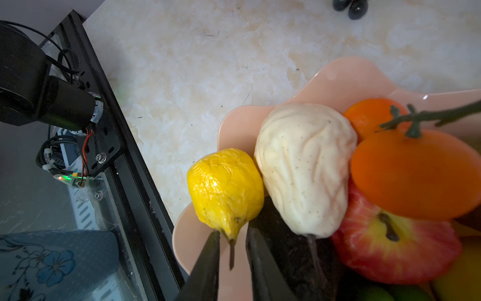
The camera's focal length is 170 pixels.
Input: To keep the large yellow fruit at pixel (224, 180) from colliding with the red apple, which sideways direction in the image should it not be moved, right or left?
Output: right
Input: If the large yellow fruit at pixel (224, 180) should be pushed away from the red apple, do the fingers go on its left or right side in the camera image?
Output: right
